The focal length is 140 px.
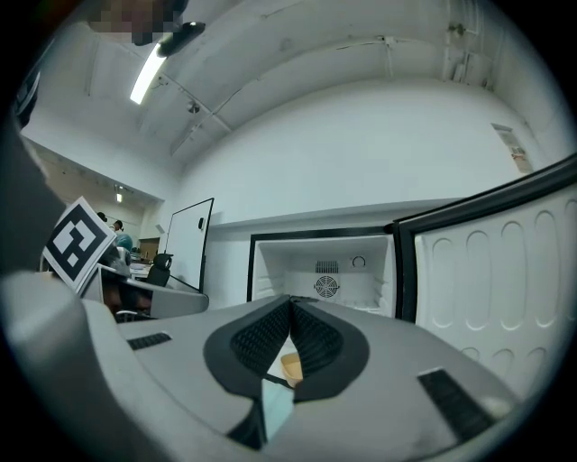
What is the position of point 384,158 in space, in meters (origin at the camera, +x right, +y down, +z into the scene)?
(0.628, -0.471, 0.736)

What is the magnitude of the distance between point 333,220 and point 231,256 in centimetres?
103.4

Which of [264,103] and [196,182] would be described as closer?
[264,103]

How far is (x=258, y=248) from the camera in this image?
41.4 cm

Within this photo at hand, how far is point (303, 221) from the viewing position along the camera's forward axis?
3.366 feet

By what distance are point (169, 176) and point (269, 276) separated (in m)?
3.343

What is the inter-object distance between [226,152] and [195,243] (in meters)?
1.304

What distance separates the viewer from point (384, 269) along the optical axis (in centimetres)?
29.6

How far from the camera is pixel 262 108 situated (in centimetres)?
148.4

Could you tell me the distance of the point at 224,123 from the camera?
65.24 inches

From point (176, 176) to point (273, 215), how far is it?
2.940 m

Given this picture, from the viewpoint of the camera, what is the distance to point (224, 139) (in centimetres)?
183.7

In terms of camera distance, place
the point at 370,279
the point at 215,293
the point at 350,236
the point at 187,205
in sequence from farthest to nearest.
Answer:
the point at 187,205 → the point at 215,293 → the point at 370,279 → the point at 350,236

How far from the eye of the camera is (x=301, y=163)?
102.2cm

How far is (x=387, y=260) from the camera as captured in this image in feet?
0.923

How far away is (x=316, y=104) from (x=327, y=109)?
20.2 centimetres

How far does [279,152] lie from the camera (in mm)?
1171

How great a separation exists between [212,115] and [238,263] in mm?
2042

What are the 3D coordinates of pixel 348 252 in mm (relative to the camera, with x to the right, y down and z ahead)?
(209, 81, 458)

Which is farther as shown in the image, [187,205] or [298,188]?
[187,205]

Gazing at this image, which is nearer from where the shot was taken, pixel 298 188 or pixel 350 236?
pixel 350 236

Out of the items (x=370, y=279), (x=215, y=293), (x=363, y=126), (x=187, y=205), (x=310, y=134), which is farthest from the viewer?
(x=187, y=205)

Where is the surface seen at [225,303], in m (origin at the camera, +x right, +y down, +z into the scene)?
(-0.650, 0.757, 1.213)
